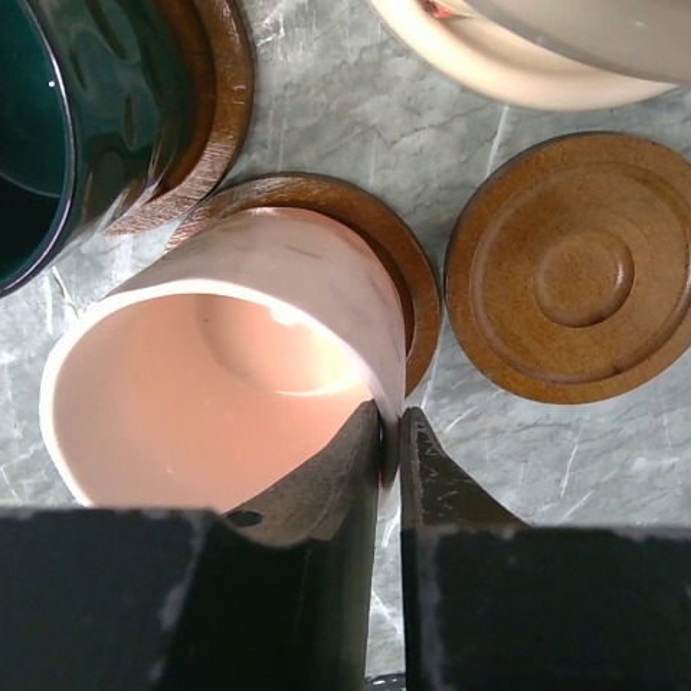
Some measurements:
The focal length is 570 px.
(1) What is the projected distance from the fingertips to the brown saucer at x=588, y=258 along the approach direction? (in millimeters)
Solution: Approx. 85 millimeters.
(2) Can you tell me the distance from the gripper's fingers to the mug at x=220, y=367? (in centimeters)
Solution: Approx. 8 centimeters.
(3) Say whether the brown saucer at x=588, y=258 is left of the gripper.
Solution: No.
